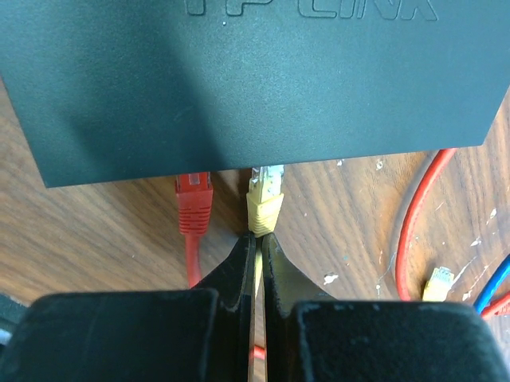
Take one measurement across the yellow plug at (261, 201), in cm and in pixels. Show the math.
Actual size ≈ 1.5 cm
Endpoints: (247, 201), (282, 201)
Apparent size = 282 − 247 = 35 px
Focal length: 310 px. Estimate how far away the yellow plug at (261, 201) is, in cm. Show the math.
Depth = focal length × actual size / apparent size = 310 × 1.5 / 35 = 13.3 cm
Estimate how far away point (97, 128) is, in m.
0.082
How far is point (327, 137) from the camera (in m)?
0.104
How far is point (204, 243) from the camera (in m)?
0.148
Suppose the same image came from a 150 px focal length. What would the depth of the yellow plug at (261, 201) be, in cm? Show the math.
Depth = focal length × actual size / apparent size = 150 × 1.5 / 35 = 6.4 cm
